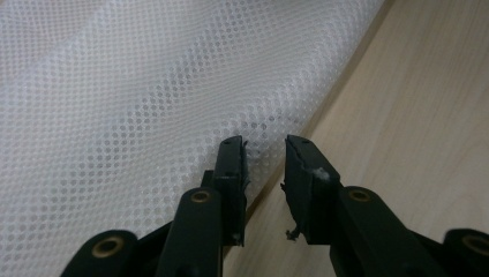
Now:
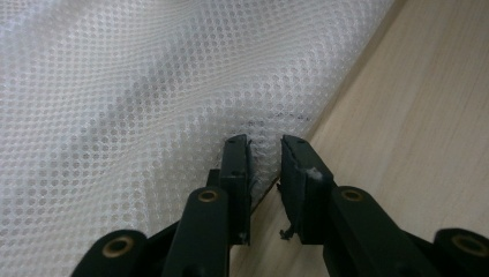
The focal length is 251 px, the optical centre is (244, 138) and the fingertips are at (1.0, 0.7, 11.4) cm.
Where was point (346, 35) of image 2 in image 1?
[331, 51]
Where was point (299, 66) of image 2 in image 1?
[293, 76]
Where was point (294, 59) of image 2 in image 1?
[289, 71]
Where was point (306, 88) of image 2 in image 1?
[300, 94]
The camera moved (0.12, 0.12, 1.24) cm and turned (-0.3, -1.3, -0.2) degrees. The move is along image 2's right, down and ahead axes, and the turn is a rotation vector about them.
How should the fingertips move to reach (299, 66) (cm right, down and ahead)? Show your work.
In image 1: (293, 76)
Lens distortion: small, but the point shifts too little to triangulate reliably
Estimated depth ~ 10.5 cm
Right of the camera = (x - centre x) * depth / focal length = (299 - 244) * 10.5 / 251 = 2.3 cm
Down from the camera = (y - centre y) * depth / focal length = (66 - 138) * 10.5 / 251 = -3.0 cm
From the fingertips = (right, down, depth) - fingertips = (2.3, -3.0, 10.5) - (1.0, 0.7, 11.4) = (1.3, -3.7, -0.9) cm
Between the fingers? no
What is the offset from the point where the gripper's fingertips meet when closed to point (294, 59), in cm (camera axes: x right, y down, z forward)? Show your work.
In image 1: (289, 71)
Lens distortion: small, but the point shifts too little to triangulate reliably
Estimated depth ~ 10.7 cm
Right of the camera = (x - centre x) * depth / focal length = (294 - 244) * 10.7 / 251 = 2.1 cm
Down from the camera = (y - centre y) * depth / focal length = (59 - 138) * 10.7 / 251 = -3.4 cm
From the fingertips = (right, down, depth) - fingertips = (2.1, -3.4, 10.7) - (1.0, 0.7, 11.4) = (1.1, -4.1, -0.7) cm
Between the fingers? no
